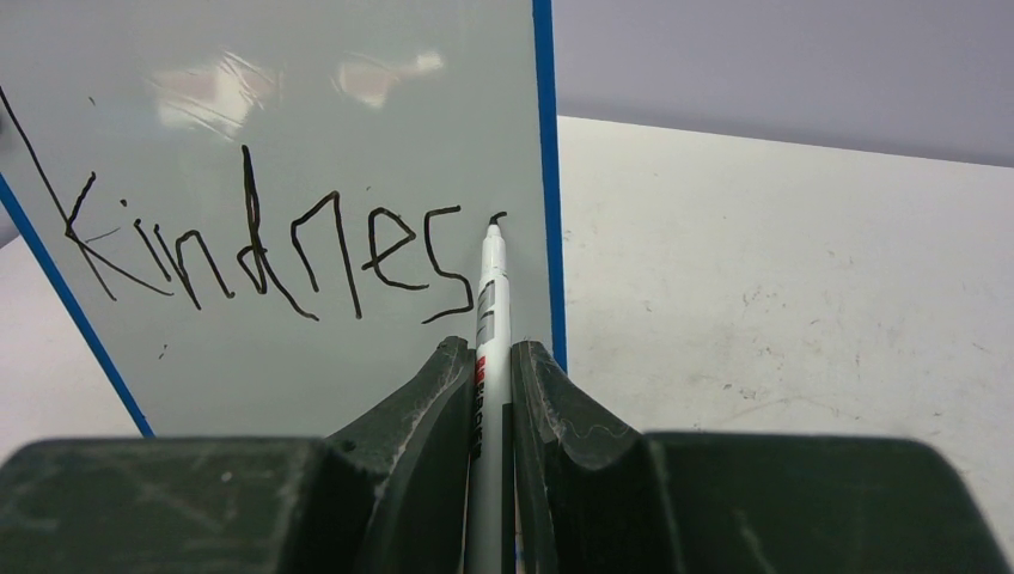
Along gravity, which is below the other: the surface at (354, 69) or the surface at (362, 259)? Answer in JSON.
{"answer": "surface at (362, 259)"}
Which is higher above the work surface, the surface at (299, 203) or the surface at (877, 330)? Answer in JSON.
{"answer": "surface at (299, 203)"}
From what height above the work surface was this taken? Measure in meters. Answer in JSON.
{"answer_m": 0.334}
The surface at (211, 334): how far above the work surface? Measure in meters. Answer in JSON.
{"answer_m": 0.169}
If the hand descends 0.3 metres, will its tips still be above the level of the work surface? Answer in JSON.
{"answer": false}
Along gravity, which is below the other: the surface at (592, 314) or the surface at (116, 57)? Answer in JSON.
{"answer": "surface at (592, 314)"}
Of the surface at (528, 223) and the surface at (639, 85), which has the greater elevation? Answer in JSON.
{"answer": "surface at (528, 223)"}
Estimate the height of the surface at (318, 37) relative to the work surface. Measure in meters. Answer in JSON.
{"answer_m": 0.273}
